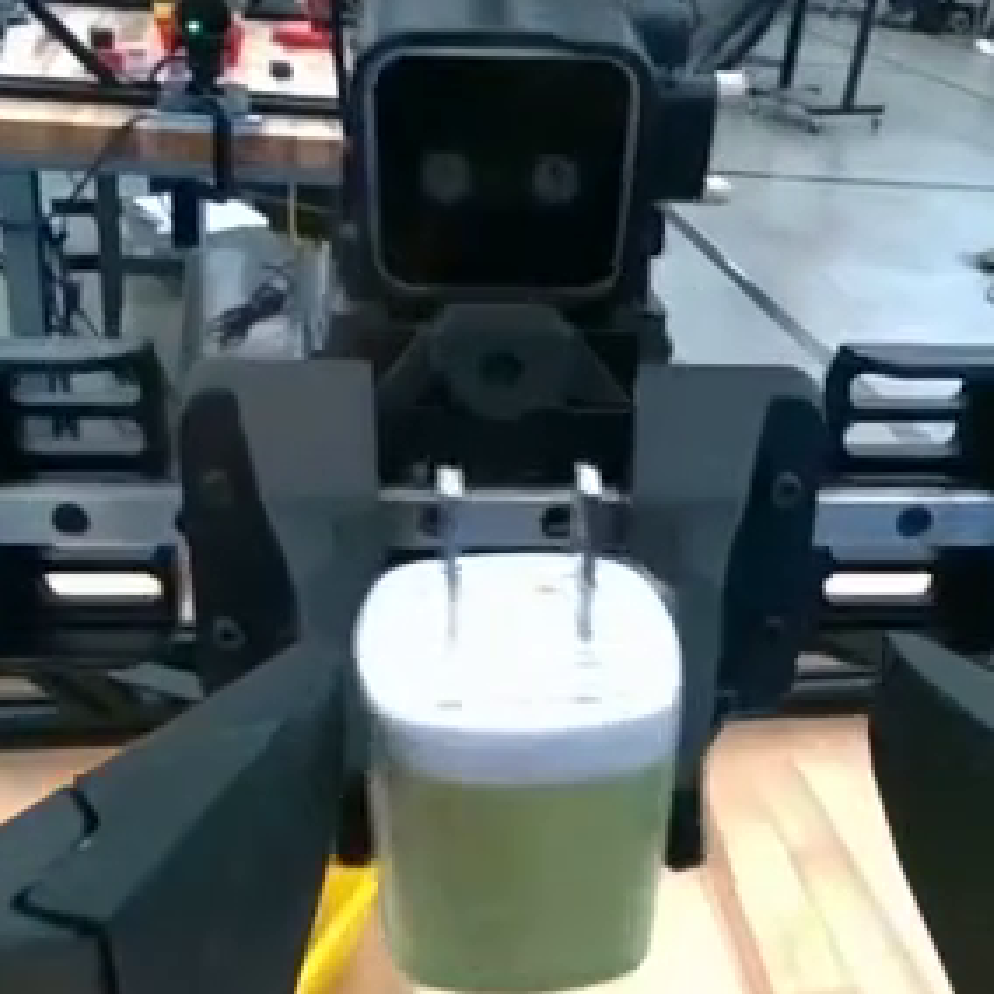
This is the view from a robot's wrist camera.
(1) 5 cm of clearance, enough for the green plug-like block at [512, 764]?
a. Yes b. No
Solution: a. Yes
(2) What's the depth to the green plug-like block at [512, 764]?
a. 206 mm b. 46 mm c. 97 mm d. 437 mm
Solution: c. 97 mm
